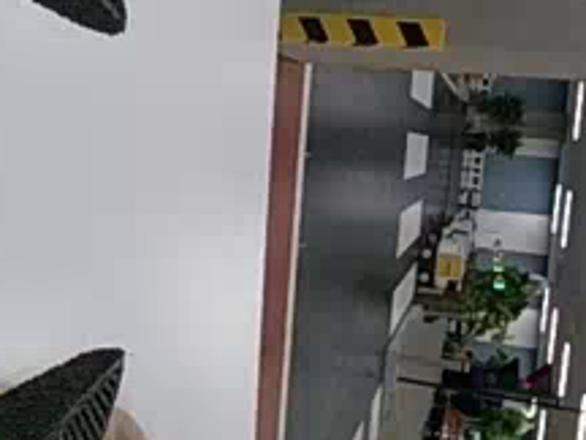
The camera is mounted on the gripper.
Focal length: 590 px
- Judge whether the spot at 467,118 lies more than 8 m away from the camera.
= yes
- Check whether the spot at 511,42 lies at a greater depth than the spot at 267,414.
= no
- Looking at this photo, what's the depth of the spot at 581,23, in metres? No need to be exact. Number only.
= 1.8
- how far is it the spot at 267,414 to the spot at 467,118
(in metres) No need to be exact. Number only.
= 10.3
